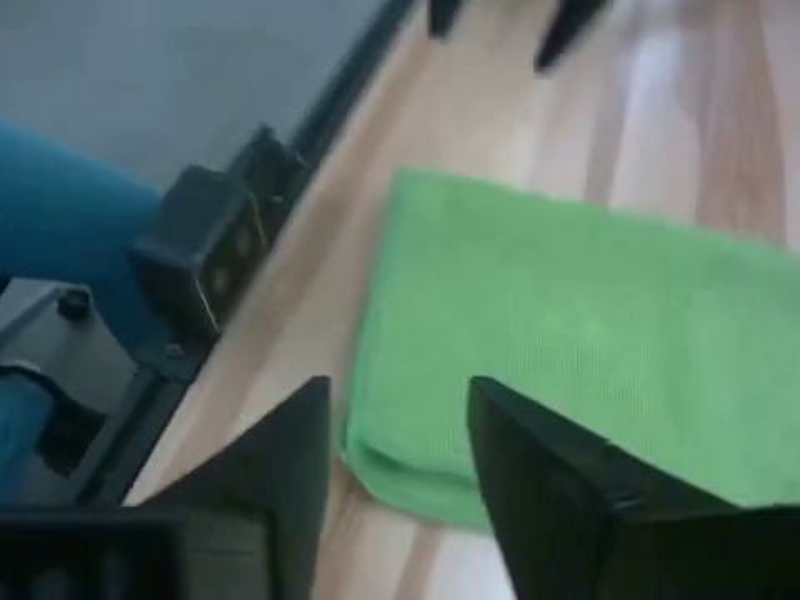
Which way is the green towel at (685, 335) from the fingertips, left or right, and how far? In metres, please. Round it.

Right by 0.14 m

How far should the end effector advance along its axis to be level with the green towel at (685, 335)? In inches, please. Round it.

About 5 in

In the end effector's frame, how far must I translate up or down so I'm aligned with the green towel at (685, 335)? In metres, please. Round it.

Down by 0.04 m

